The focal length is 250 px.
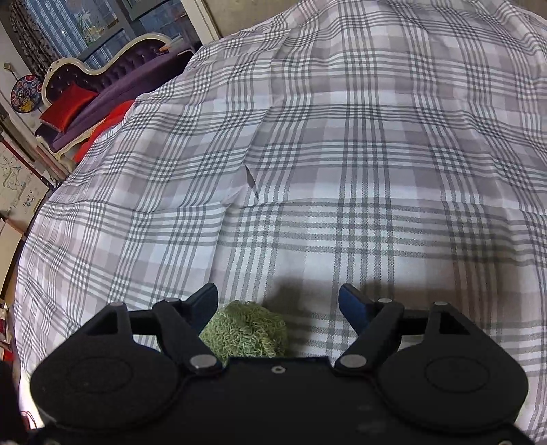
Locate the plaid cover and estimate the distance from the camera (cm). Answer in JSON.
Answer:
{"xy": [308, 154], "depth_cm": 26.9}

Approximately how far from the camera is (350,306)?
11.2 cm

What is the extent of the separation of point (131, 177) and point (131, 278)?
0.161m

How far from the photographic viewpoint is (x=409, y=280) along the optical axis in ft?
0.550

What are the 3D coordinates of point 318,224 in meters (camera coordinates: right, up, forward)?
(0.032, 0.001, 0.214)

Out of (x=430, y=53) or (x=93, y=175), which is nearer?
(x=430, y=53)

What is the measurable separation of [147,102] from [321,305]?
0.476m

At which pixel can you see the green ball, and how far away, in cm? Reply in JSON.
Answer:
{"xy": [246, 330], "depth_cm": 14.3}

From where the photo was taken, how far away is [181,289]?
23.1cm

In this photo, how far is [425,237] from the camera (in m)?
0.180

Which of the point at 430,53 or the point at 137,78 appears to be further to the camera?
the point at 137,78

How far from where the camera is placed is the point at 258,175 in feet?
0.891

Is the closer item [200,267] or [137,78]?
[200,267]

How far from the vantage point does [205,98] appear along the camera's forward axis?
387 millimetres

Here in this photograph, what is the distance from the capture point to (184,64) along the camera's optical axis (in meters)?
0.927

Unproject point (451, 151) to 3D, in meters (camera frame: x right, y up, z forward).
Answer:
(0.186, 0.081, 0.224)

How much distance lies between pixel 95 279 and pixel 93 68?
6.961ft

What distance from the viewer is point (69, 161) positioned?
1.573 metres

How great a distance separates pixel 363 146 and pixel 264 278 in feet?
0.557
